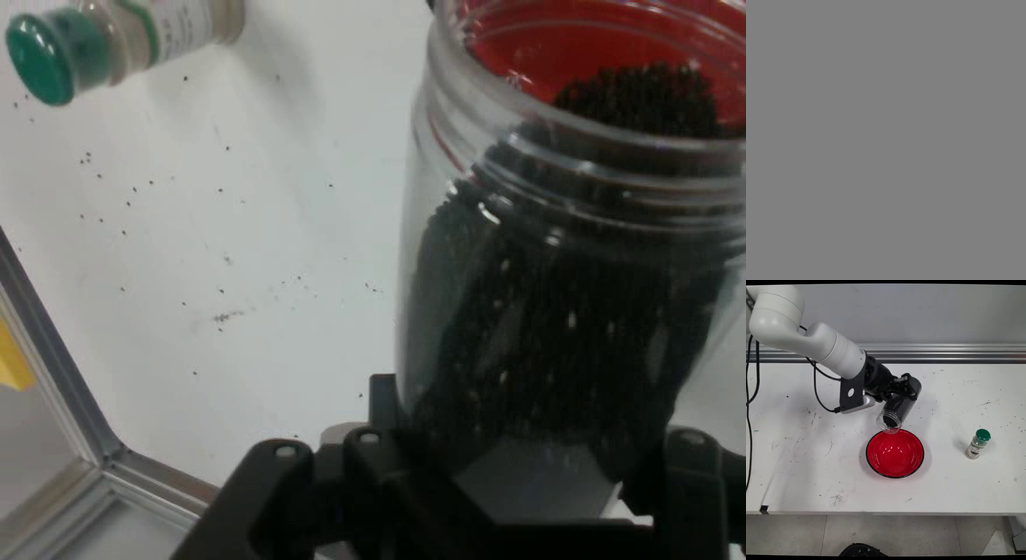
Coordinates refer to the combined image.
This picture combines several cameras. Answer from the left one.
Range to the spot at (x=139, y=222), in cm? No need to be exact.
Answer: Roughly 50 cm from the viewpoint.
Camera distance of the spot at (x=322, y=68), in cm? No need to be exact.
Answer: Close to 34 cm.
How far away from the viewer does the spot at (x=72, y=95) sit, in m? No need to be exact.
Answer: I'd estimate 0.29 m.
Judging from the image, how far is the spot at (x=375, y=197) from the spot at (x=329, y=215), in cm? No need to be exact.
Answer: My estimate is 4 cm.
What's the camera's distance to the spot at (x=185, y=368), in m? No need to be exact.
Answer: Roughly 0.58 m from the viewpoint.
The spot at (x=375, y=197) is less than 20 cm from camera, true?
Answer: no
